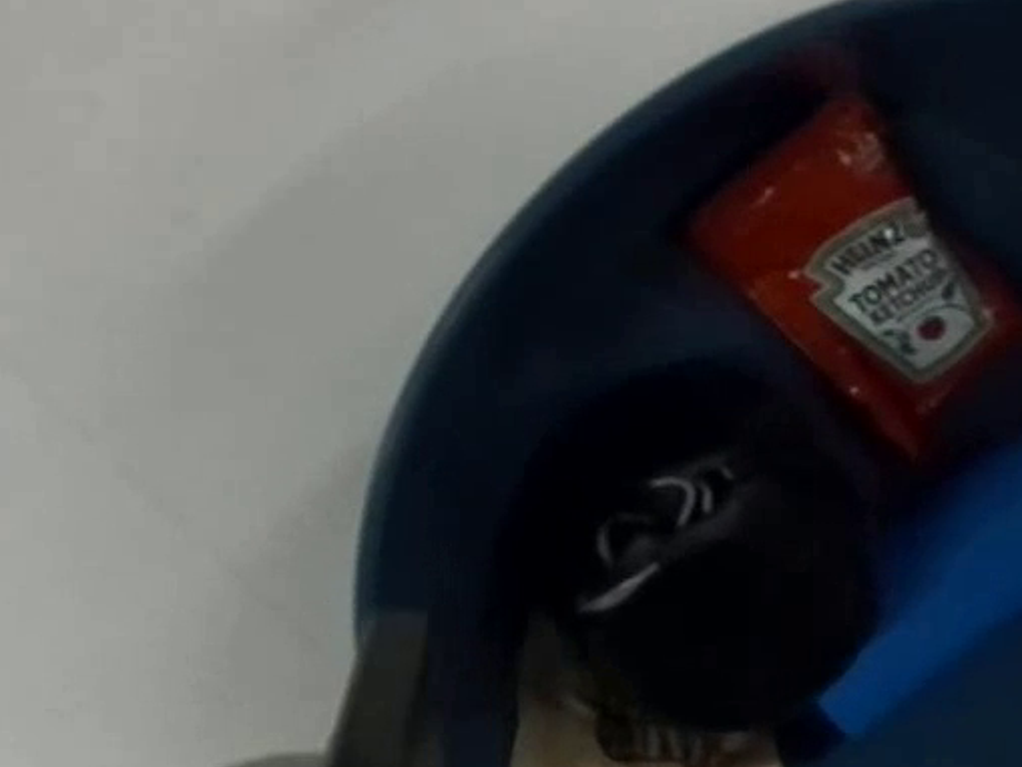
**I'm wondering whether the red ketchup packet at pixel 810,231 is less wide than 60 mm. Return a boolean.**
True

